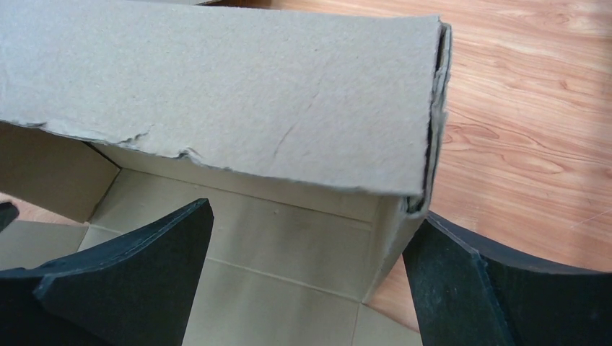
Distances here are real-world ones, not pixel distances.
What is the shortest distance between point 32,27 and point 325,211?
0.670 ft

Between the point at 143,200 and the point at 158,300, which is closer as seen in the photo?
the point at 158,300

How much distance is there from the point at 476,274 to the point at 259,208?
0.664ft

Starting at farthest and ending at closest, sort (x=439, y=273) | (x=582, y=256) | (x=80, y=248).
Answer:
1. (x=80, y=248)
2. (x=582, y=256)
3. (x=439, y=273)

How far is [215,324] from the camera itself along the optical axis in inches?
9.25

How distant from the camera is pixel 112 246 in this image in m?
0.090

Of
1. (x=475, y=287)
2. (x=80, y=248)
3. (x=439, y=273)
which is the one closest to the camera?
(x=475, y=287)

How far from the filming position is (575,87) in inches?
10.35

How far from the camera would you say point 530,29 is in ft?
0.953

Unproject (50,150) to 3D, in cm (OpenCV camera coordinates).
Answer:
(-19.2, -1.6, 23.4)

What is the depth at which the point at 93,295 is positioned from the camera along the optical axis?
0.222 ft

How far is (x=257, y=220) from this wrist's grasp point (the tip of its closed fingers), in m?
0.118

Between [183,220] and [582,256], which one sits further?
[582,256]

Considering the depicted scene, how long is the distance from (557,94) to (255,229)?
282 millimetres

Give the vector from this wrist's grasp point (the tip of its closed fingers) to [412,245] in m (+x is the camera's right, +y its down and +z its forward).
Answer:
(0.051, 0.013, -0.022)

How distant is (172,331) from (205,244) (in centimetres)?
4.3

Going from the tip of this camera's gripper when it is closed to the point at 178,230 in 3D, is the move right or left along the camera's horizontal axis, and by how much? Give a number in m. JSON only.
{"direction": "left", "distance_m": 0.039}

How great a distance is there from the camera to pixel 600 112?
9.93 inches

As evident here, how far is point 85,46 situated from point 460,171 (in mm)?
256

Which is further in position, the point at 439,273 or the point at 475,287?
the point at 439,273

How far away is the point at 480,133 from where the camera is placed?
26.0cm

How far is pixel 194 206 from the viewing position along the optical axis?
0.133 meters

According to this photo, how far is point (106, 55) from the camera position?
120 millimetres

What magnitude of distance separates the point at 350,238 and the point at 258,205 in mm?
82

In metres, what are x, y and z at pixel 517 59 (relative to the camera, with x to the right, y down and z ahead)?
(0.197, -0.102, 0.281)

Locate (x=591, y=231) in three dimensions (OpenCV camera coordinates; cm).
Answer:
(20.9, 4.3, 22.2)

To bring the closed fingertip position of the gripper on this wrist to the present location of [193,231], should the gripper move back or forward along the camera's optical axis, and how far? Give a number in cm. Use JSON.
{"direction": "back", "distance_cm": 2.2}
